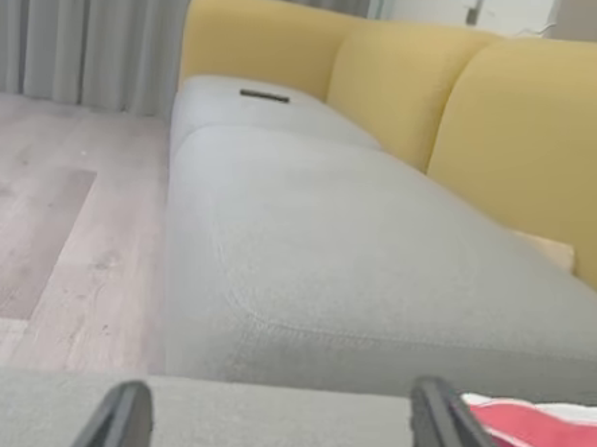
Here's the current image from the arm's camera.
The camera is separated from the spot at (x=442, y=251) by 85.4cm.
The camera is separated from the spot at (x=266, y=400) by 41.4cm.
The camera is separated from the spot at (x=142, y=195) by 216.5cm.
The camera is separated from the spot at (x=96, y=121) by 323.8cm.
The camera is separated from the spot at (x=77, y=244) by 164.1cm.
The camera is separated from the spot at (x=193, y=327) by 71.7cm.
